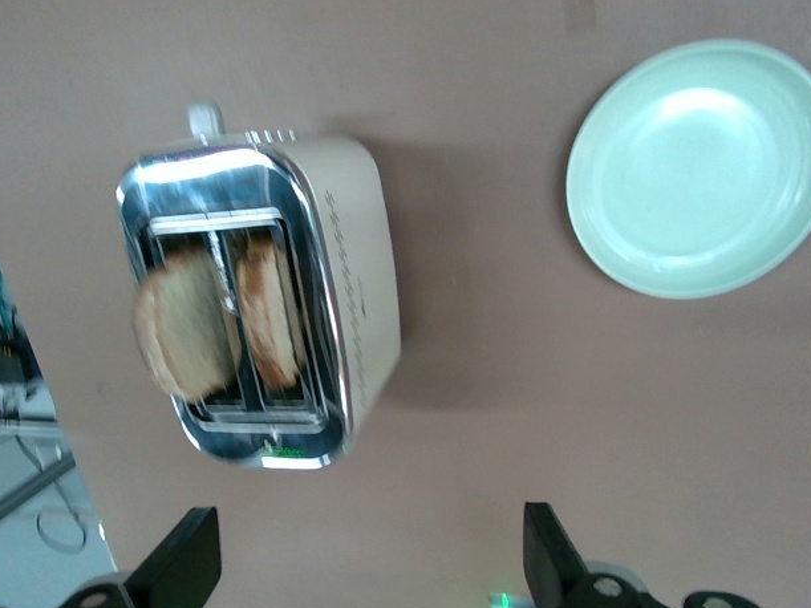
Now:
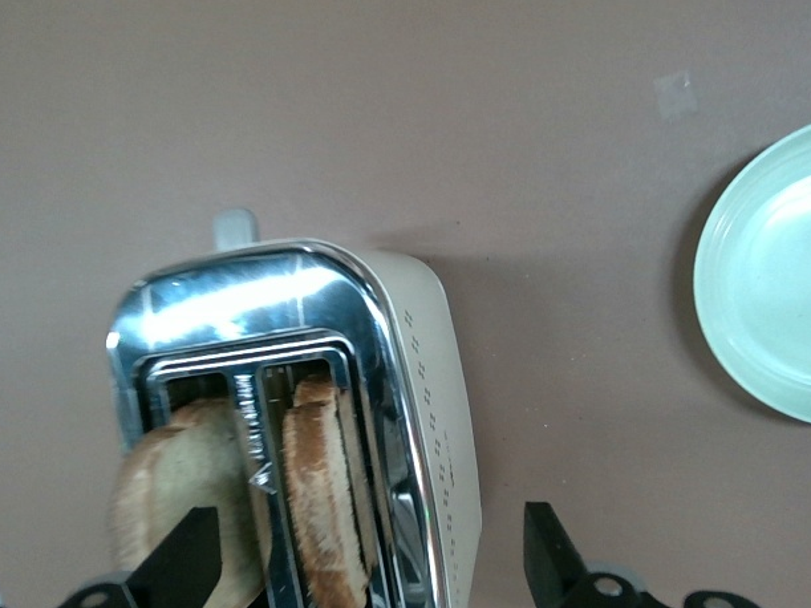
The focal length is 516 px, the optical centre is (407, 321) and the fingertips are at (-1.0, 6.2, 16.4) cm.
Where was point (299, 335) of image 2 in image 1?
[250, 210]
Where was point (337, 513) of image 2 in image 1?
[272, 325]
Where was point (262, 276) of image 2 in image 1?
[222, 167]
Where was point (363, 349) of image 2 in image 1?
[292, 223]
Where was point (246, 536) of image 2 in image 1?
[222, 344]
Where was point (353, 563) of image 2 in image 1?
[287, 358]
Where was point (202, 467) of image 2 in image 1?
[190, 297]
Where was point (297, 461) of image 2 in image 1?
[247, 293]
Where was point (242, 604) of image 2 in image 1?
[223, 385]
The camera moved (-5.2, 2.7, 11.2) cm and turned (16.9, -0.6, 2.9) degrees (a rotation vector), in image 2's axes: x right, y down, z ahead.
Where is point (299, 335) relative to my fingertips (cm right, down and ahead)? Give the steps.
Match in image 1: (250, 210)
Lens distortion: small
Corrected for the turn = (250, 210) rotated by (-16.9, 0.6, -2.9) degrees = (257, 372)
Disparity in x = 257 - 299 = -42 px
Pixels from centre = 257 - 407 = -150 px
Depth = (focal length · move right - pixels from centre · move ahead) / disparity = (516 · (-5.2) - (-150) · 11.2) / (-42) = (-2683.2 - (-1680)) / (-42) = -1003.2 / (-42) = 23.9 cm
Right of the camera = (x - centre x) · depth / focal length = (299 - 407) · 23.9 / 516 = -5.0 cm
Down from the camera = (y - centre y) · depth / focal length = (335 - 321) · 23.9 / 516 = 0.6 cm
From the fingertips = (right, down, depth) - fingertips = (-5.0, 0.6, 23.9) - (-1.0, 6.2, 16.4) = (-4.0, -5.6, 7.5) cm
Between the fingers? no
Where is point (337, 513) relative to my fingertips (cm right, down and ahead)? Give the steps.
Match in image 1: (272, 325)
Lens distortion: small
Corrected for the turn = (272, 325) rotated by (-16.9, 0.6, -2.9) degrees = (276, 489)
Disparity in x = 276 - 337 = -61 px
Pixels from centre = 276 - 407 = -131 px
Depth = (focal length · move right - pixels from centre · move ahead) / disparity = (516 · (-5.2) - (-131) · 11.2) / (-61) = (-2683.2 - (-1467.2)) / (-61) = -1216 / (-61) = 19.9 cm
Right of the camera = (x - centre x) · depth / focal length = (337 - 407) · 19.9 / 516 = -2.7 cm
Down from the camera = (y - centre y) · depth / focal length = (513 - 321) · 19.9 / 516 = 7.4 cm
From the fingertips = (right, down, depth) - fingertips = (-2.7, 7.4, 19.9) - (-1.0, 6.2, 16.4) = (-1.7, 1.2, 3.5) cm
Between the fingers? no
